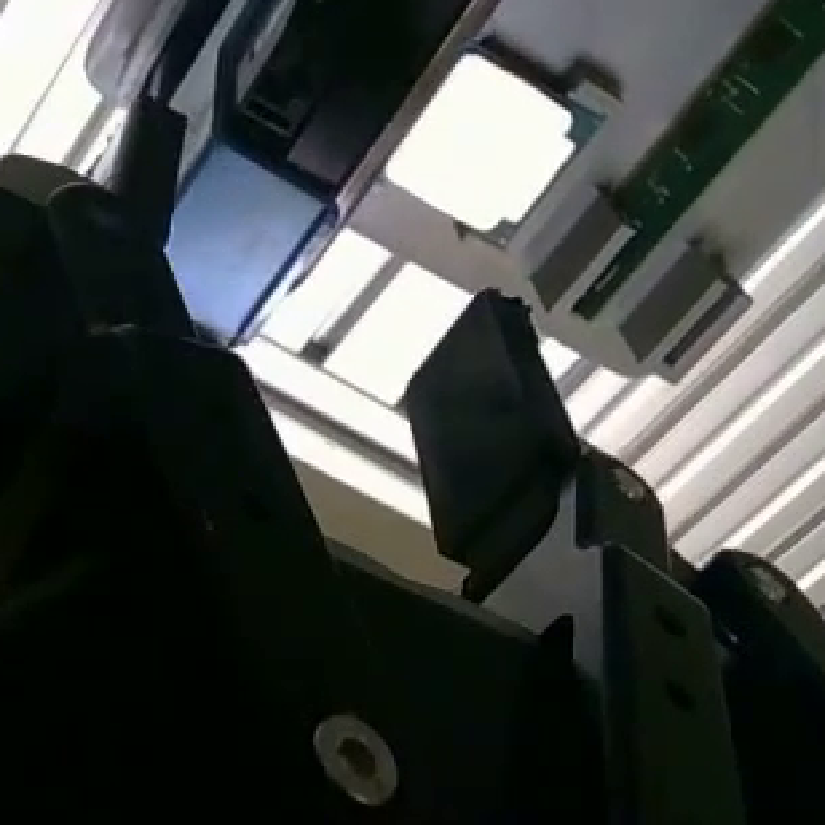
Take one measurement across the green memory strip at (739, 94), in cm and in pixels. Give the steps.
Actual size ≈ 1.9 cm
Edges: (714, 73), (768, 118)
Apparent size = √((768 − 714)² + (118 − 73)²) = 70 px
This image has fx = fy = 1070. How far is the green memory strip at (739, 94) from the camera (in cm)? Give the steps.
Distance from the camera = focal length × actual size ÷ apparent size = 1070 × 1.9 ÷ 70 = 29.0 cm
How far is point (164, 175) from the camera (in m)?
0.14
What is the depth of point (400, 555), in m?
0.38
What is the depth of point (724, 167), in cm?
29.5
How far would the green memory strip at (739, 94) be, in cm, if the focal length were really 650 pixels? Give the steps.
Distance from the camera = focal length × actual size ÷ apparent size = 650 × 1.9 ÷ 70 = 17.6 cm
